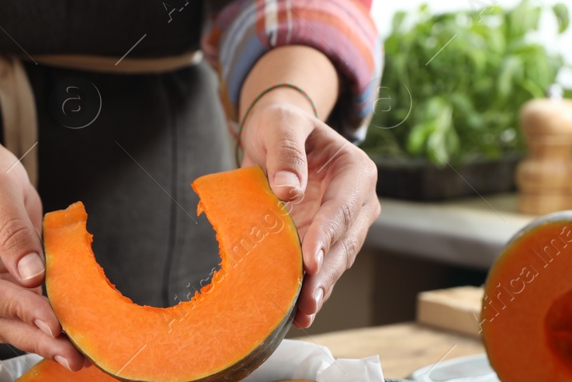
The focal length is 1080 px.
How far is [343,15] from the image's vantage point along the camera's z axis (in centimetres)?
116

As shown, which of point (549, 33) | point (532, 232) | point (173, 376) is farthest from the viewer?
point (549, 33)

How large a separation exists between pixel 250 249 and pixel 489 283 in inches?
12.5

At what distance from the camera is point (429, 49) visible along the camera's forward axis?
247 centimetres

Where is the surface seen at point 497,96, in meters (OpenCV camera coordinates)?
(0.46, -0.21, 2.44)

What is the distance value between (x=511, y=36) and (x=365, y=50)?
1408mm

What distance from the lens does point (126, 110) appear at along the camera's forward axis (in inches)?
48.6

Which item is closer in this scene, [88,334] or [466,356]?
[88,334]

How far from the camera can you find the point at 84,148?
1216 mm

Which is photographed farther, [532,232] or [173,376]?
[532,232]

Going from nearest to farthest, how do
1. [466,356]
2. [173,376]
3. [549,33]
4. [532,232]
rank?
1. [173,376]
2. [532,232]
3. [466,356]
4. [549,33]

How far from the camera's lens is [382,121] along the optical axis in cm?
251

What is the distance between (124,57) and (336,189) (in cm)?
46

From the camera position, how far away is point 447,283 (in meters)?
2.46

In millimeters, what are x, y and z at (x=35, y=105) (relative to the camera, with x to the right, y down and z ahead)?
(-276, -94, 1188)

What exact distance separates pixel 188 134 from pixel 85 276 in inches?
21.4

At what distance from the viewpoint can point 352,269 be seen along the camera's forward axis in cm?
244

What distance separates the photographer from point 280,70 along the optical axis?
108cm

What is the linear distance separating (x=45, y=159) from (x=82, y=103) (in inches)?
3.0

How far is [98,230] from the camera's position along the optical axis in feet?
4.10

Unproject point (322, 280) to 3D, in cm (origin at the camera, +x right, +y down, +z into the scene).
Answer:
(3, 6, 78)

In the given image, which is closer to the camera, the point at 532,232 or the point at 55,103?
the point at 532,232

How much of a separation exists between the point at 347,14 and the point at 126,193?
1.07 feet
